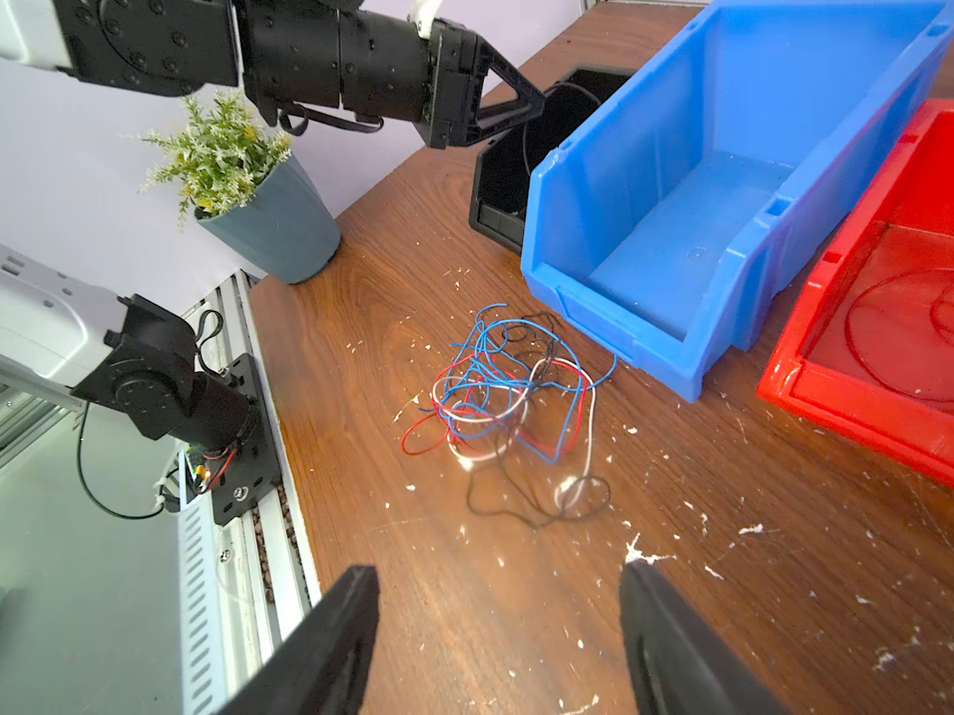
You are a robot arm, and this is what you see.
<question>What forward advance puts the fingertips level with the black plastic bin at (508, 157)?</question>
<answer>That'd be 389mm.</answer>
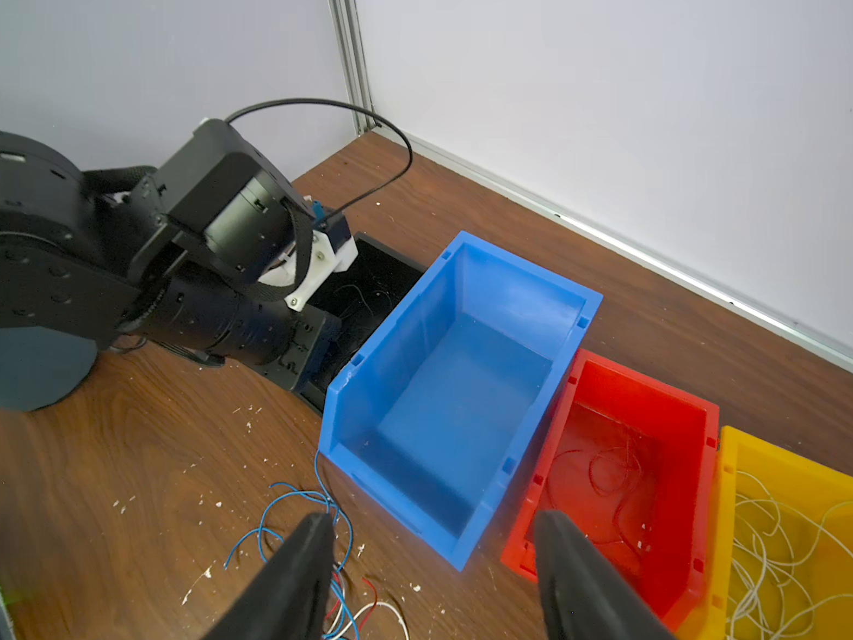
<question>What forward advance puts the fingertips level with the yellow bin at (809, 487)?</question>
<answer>That'd be 146mm.</answer>
